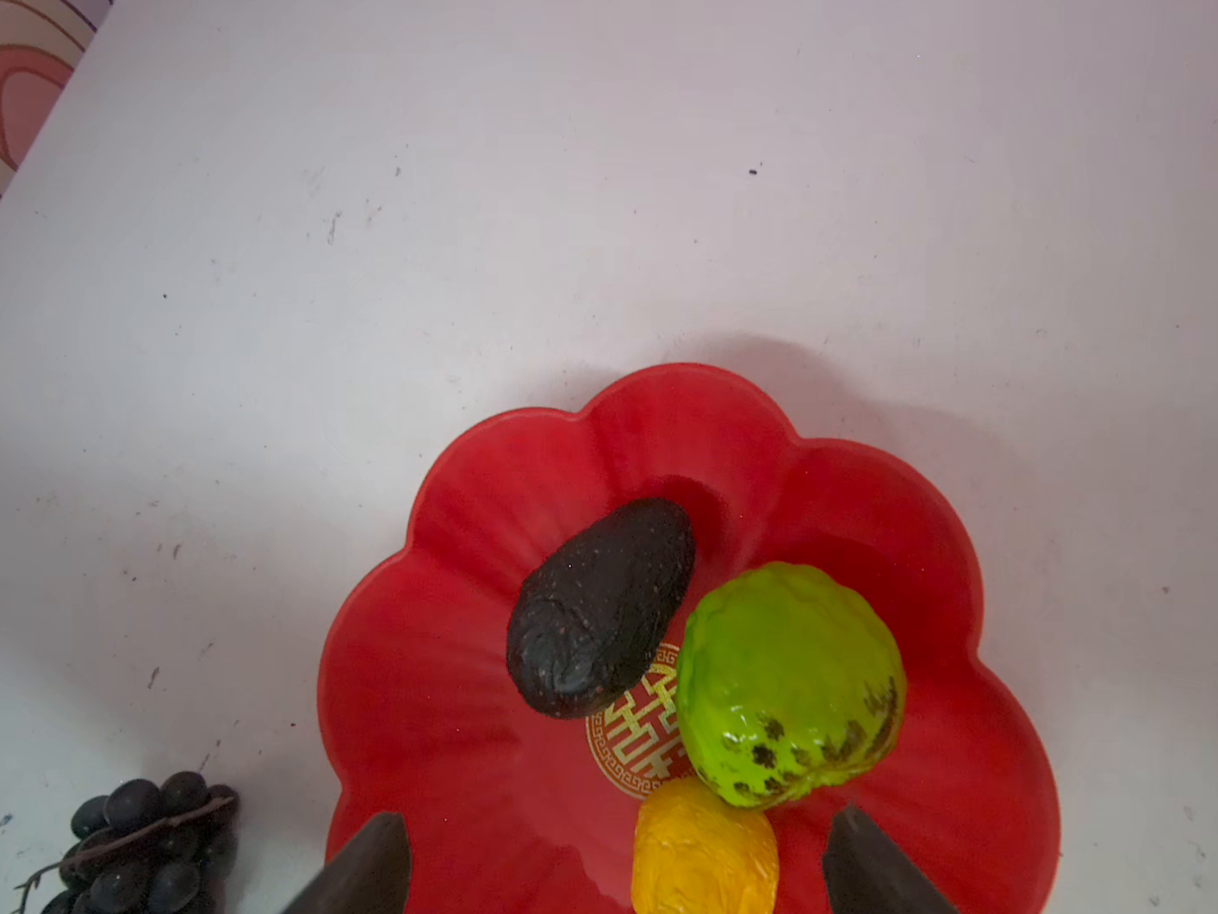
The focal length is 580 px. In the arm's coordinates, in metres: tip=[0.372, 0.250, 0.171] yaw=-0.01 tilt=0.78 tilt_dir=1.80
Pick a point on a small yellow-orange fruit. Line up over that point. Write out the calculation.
Small yellow-orange fruit: at (705, 878)
Where the gripper would land: (682, 765)
Gap right in the image ≈ 0.006 m
Gap up in the image ≈ -0.031 m
Image right, in the arm's axes = (cos(yaw), sin(yaw)) = (cos(-0.01), sin(-0.01)) = (1.000, -0.010)
Image up, in the arm's axes = (-sin(yaw), cos(yaw)) = (0.010, 1.000)
Move = gap right × image right + gap up × image up = 0.006 × (1.000, -0.010) + (-0.031) × (0.010, 1.000) = (0.006, -0.031) m
Goal = tip + move = (0.372, 0.250) + (0.006, -0.031) = (0.378, 0.219) m
Distance to move = √(0.006² + (-0.031)²) = 0.032 m
Lined up to begin with (within 0.02 m)? 0.032 ≥ 0.02, so no
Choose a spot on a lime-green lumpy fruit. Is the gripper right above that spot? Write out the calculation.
Lime-green lumpy fruit: at (790, 682)
Where the gripper would land: (682, 765)
Gap right in the image ≈ 0.035 m
Gap up in the image ≈ 0.024 m
Image right, in the arm's axes = (cos(yaw), sin(yaw)) = (cos(-0.01), sin(-0.01)) = (1.000, -0.010)
Image up, in the arm's axes = (-sin(yaw), cos(yaw)) = (0.010, 1.000)
Move = gap right × image right + gap up × image up = 0.035 × (1.000, -0.010) + 0.024 × (0.010, 1.000) = (0.035, 0.024) m
Goal = tip + move = (0.372, 0.250) + (0.035, 0.024) = (0.407, 0.274) m
Distance to move = √(0.035² + 0.024²) = 0.042 m
Lined up (within 0.02 m)? 0.042 ≥ 0.02, so no
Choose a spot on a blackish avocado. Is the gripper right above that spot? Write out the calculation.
Blackish avocado: at (601, 610)
Where the gripper would land: (682, 765)
Gap right in the image ≈ -0.027 m
Gap up in the image ≈ 0.049 m
Image right, in the arm's axes = (cos(yaw), sin(yaw)) = (cos(-0.01), sin(-0.01)) = (1.000, -0.010)
Image up, in the arm's axes = (-sin(yaw), cos(yaw)) = (0.010, 1.000)
Move = gap right × image right + gap up × image up = -0.027 × (1.000, -0.010) + 0.049 × (0.010, 1.000) = (-0.027, 0.049) m
Goal = tip + move = (0.372, 0.250) + (-0.027, 0.049) = (0.345, 0.299) m
Distance to move = √((-0.027)² + 0.049²) = 0.056 m
Lined up (within 0.02 m)? 0.056 ≥ 0.02, so no
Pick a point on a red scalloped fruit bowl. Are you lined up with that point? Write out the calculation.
Red scalloped fruit bowl: at (450, 535)
Where the gripper would land: (682, 765)
Gap right in the image ≈ -0.097 m
Gap up in the image ≈ 0.082 m
Image right, in the arm's axes = (cos(yaw), sin(yaw)) = (cos(-0.01), sin(-0.01)) = (1.000, -0.010)
Image up, in the arm's axes = (-sin(yaw), cos(yaw)) = (0.010, 1.000)
Move = gap right × image right + gap up × image up = -0.097 × (1.000, -0.010) + 0.082 × (0.010, 1.000) = (-0.096, 0.083) m
Goal = tip + move = (0.372, 0.250) + (-0.096, 0.083) = (0.276, 0.333) m
Distance to move = √((-0.096)² + 0.083²) = 0.127 m
Lined up (within 0.02 m)? 0.127 ≥ 0.02, so no
